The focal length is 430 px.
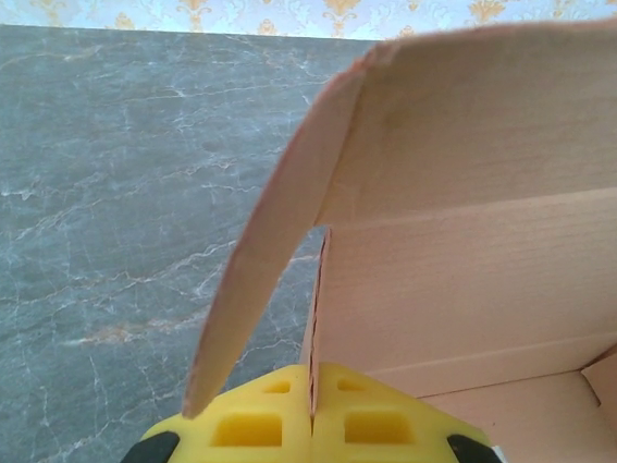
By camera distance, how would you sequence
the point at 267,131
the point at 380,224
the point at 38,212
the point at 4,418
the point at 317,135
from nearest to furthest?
the point at 317,135, the point at 380,224, the point at 4,418, the point at 38,212, the point at 267,131

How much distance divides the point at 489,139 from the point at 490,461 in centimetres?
4.6

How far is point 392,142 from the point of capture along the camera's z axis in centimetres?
6.3

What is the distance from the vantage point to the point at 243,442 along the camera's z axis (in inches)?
2.87

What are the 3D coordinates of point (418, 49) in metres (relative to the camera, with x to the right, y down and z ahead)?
(0.013, -0.022, 0.051)

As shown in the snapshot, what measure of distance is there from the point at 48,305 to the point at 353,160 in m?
0.218

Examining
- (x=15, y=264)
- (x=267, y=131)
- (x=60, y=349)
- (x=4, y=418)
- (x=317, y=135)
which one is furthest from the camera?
(x=267, y=131)

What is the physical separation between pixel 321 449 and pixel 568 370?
0.183m

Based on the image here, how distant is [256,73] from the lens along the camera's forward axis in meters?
0.366

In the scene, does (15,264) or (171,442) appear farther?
(15,264)

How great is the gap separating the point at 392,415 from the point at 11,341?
213 mm

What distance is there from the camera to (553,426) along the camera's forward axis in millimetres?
184

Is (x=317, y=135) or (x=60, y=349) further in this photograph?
(x=60, y=349)

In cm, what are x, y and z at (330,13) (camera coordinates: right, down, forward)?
(2.1, -21.3, 41.7)

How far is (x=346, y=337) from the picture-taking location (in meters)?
0.125

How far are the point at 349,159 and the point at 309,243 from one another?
19.0cm

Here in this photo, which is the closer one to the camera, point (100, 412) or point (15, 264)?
point (100, 412)

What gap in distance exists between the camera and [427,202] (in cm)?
7.7

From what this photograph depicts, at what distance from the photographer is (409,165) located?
68 millimetres

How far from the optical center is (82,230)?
0.253m

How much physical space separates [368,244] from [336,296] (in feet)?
0.073

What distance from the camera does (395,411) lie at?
71 millimetres

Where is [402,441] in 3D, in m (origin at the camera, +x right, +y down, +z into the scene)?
(0.015, 0.034, 0.069)
